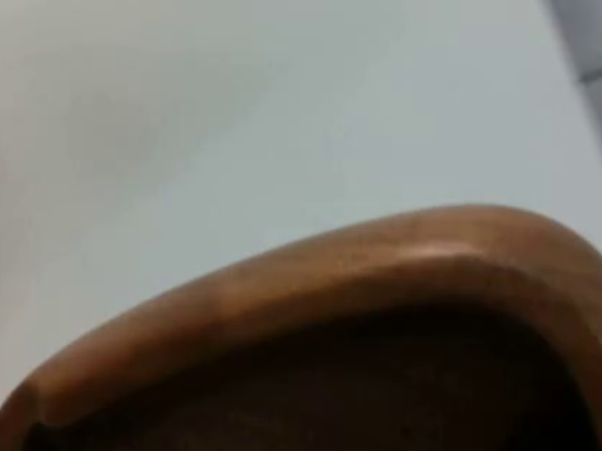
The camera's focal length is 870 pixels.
need distance point x=447, y=182 to point x=407, y=83
I need it in meters.
0.060m

need distance point x=422, y=135 to point x=15, y=156
I need it in meters.
0.228m

need distance point x=75, y=161 to point x=194, y=143
I need it in meters.
0.059m

I want to know how far point x=15, y=156 is from the camera. I need it in meters.
0.359m

what is distance of point x=75, y=161 to the camera
I need it in meters.
0.374m

Measured from the camera, is point x=422, y=135 farther than point x=194, y=143? Write 1 for yes and 0 for no.
1

